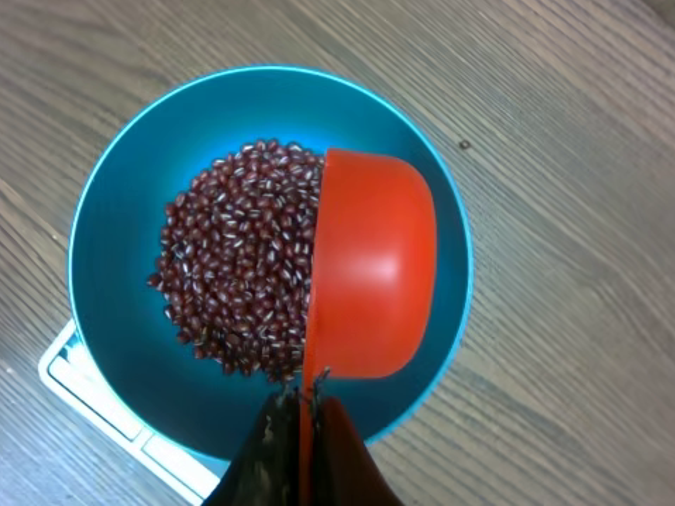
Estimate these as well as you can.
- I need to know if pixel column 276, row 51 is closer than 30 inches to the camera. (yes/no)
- Yes.
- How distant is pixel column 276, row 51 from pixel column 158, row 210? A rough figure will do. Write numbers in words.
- Five inches.
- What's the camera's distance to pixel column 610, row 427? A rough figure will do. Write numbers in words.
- Twelve inches.
